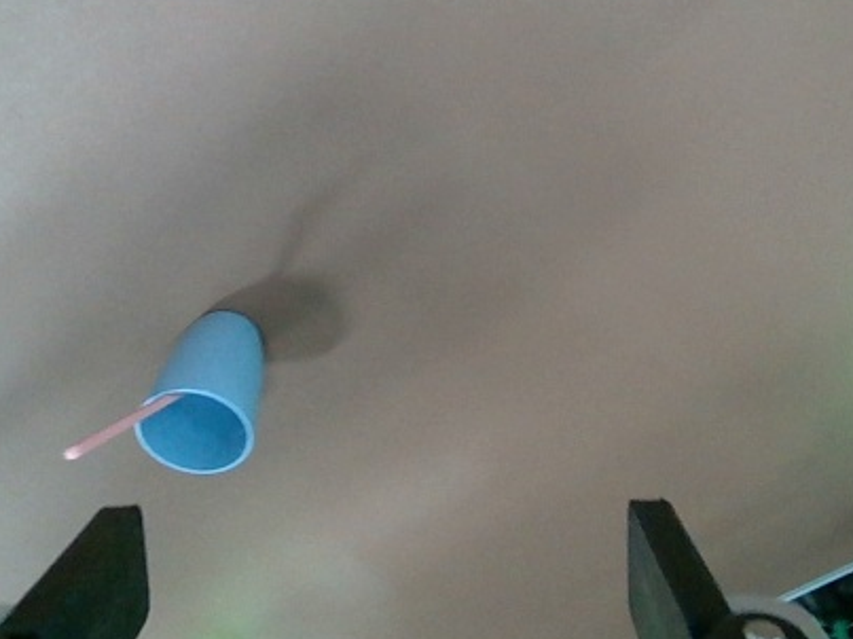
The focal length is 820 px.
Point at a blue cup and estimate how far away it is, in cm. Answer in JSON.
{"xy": [200, 432], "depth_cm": 59.6}
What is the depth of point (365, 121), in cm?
55.1
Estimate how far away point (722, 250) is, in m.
0.61
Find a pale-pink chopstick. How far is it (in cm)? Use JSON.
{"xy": [121, 426], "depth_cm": 50.0}
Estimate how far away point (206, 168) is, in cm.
56.6
